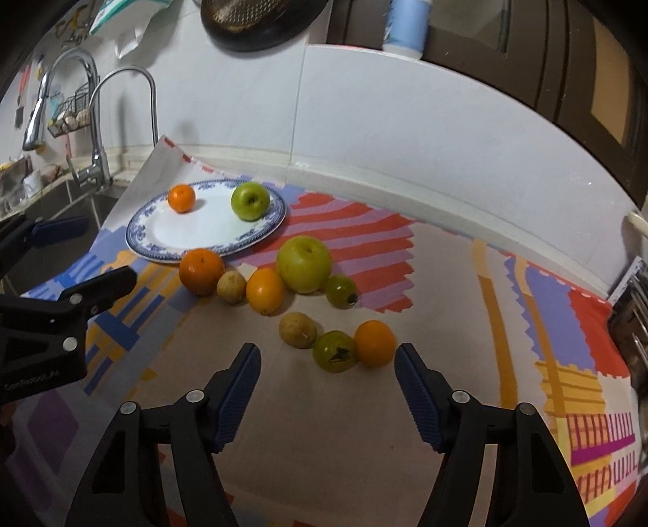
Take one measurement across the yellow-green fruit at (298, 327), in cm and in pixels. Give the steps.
True span ~ 2.5 cm
Edges: (290, 345), (305, 315)
Apparent span = sqrt((305 - 290)**2 + (345 - 315)**2) = 34 px
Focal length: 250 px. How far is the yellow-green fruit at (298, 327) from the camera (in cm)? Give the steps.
Depth = focal length * true span / apparent span = 250 * 2.5 / 34 = 18.4 cm
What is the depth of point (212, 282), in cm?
19.4
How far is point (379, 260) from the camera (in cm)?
28.2
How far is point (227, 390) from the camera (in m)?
0.074
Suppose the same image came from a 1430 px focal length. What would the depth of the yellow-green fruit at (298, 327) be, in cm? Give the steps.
Depth = focal length * true span / apparent span = 1430 * 2.5 / 34 = 105.1 cm
